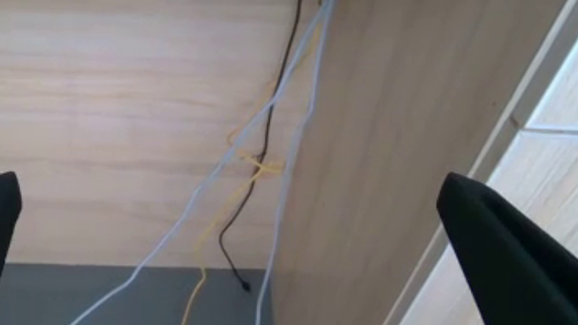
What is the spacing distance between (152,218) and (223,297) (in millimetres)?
227

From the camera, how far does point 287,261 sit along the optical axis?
1057mm

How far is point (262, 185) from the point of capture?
106.6 centimetres

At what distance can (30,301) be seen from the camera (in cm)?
108.0

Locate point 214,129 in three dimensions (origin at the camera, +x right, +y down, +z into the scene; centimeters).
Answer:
(-12.9, -5.5, 97.6)

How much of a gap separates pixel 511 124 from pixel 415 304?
20.4 centimetres

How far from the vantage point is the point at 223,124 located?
973mm

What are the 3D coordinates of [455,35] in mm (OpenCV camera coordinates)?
(134, -103, 507)

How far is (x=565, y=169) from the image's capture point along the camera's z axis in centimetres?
42.9

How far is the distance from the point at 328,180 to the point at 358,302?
7.88 inches

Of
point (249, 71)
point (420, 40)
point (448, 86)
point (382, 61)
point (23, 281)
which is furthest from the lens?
point (23, 281)

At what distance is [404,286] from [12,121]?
2.333 ft

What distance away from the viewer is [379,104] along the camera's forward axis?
660 millimetres

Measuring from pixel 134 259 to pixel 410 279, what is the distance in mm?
782

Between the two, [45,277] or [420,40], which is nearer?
[420,40]

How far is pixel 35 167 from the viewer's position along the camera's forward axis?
98.7 centimetres

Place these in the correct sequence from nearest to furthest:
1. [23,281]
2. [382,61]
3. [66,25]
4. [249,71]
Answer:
1. [382,61]
2. [66,25]
3. [249,71]
4. [23,281]

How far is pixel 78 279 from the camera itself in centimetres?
113.4

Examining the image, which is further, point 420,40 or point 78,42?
point 78,42

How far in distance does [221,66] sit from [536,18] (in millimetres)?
567

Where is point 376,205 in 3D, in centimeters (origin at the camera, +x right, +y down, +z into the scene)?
(9.5, 5.0, 64.7)

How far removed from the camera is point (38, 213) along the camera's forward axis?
1066 millimetres
